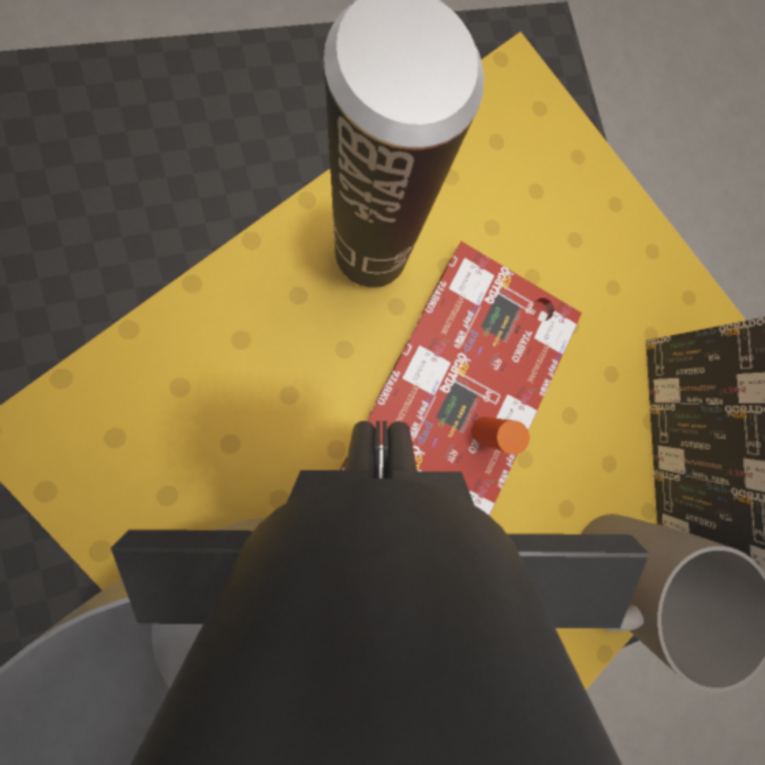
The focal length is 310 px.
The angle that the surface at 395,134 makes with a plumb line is 45°.
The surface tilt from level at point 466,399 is 0°.
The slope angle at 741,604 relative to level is 86°.
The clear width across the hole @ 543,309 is 0.7 inches.
